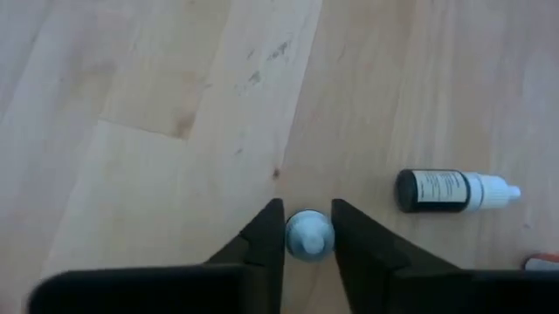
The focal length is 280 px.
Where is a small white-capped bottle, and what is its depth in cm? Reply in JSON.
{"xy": [309, 235], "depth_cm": 9.4}
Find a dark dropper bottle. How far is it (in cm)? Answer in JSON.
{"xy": [454, 189], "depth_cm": 10.8}
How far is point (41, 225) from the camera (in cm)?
12.2
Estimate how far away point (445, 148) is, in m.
0.127
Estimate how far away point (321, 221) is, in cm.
9.9
